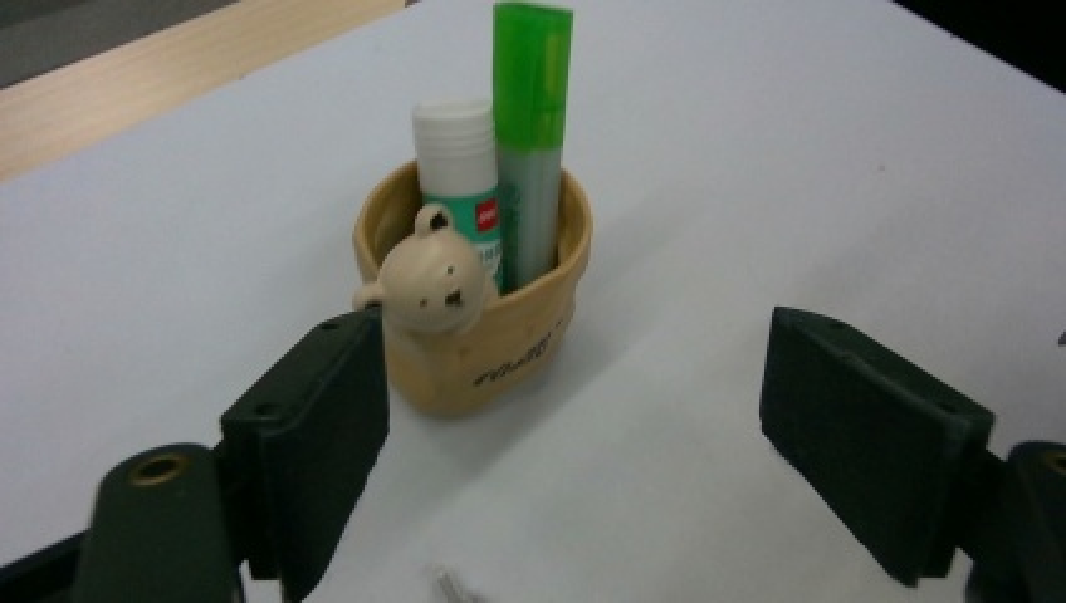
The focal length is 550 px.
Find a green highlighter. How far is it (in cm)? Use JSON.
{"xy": [529, 139], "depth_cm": 16.9}
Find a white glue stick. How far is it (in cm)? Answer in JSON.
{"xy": [461, 177], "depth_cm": 16.9}
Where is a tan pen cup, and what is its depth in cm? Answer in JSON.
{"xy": [486, 330], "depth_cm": 16.6}
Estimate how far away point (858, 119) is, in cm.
33.4
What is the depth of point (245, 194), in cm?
26.9
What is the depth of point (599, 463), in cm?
21.7
